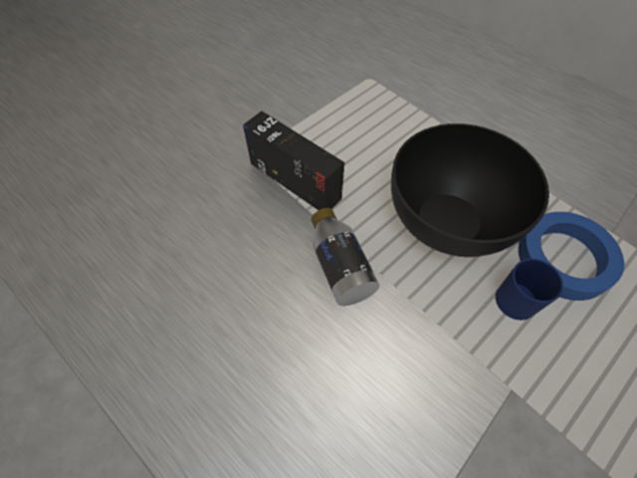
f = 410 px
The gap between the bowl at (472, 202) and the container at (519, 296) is 0.7 inches.
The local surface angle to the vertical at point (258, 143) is 0°.
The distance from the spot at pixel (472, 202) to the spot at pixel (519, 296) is 6.3 inches.
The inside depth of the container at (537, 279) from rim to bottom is 2.1 inches.
